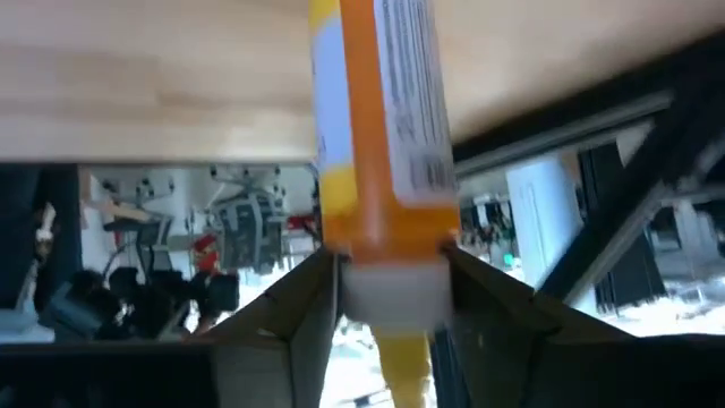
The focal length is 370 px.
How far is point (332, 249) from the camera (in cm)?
9.8
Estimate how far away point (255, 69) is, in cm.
15.6
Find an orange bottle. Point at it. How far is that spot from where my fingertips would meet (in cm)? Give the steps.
Where the fingertips would meet: pixel (397, 266), depth: about 10.9 cm
Orange bottle: pixel (380, 136), depth: about 9.2 cm
Ahead = object depth - fingertip depth = 9.2 - 10.9 = -1.7 cm
Right of the fingertips: about -0.6 cm
Down from the fingertips: about -3.5 cm
Distance = sqrt(ahead^2 + right^2 + down^2) = sqrt((-1.7)^2 + (-0.6)^2 + (-3.5)^2) = 3.9 cm
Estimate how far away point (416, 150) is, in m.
0.093
